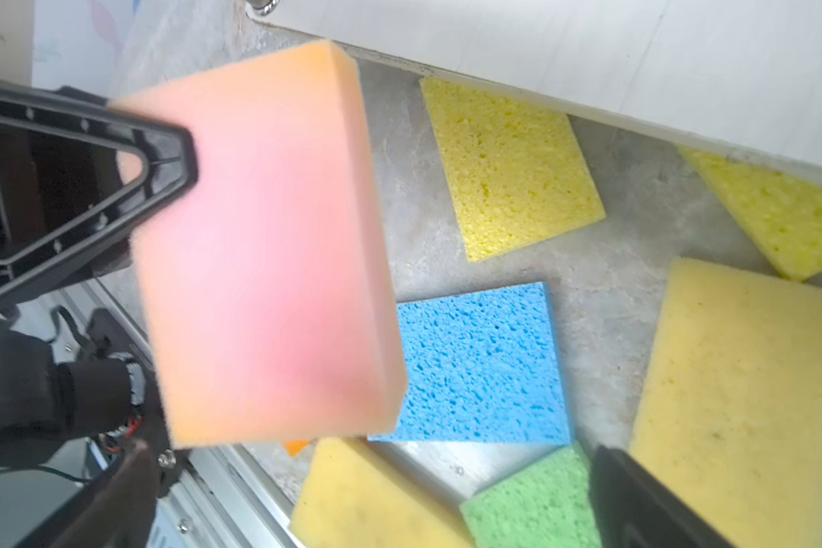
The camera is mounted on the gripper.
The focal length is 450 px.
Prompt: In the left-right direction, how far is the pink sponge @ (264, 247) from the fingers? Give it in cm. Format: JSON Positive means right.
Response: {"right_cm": -3.3}

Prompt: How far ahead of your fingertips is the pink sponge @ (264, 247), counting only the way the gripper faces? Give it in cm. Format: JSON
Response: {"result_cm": 4.6}

